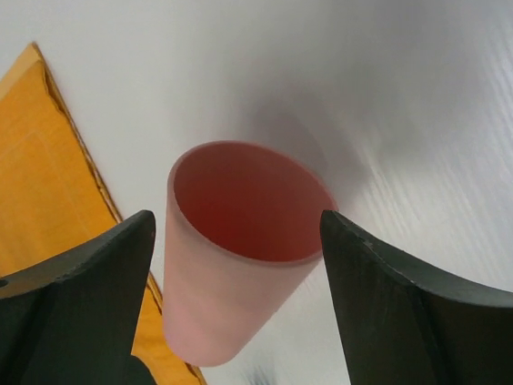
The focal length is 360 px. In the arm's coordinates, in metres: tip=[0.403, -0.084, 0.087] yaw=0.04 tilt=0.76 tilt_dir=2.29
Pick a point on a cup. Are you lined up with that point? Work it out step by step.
Cup: pixel (219, 304)
Spot straight below the gripper: (236, 218)
Gap right in the picture ~ 0.000 m
Gap up in the picture ~ -0.035 m
Picture right, in the arm's axes = (cos(yaw), sin(yaw)) = (cos(0.04), sin(0.04)) = (0.999, 0.040)
Picture up, in the arm's axes = (-sin(yaw), cos(yaw)) = (-0.040, 0.999)
Move = gap right * picture right + gap up * picture up = 0.000 * (0.999, 0.040) + (-0.035) * (-0.040, 0.999) = (0.001, -0.035) m
New position = tip + move = (0.403, -0.084) + (0.001, -0.035) = (0.404, -0.119) m
Distance to move = sqrt(0.001**2 + (-0.035)**2) = 0.035 m
Lined up (within 0.02 m)? 0.035 >= 0.02, so no
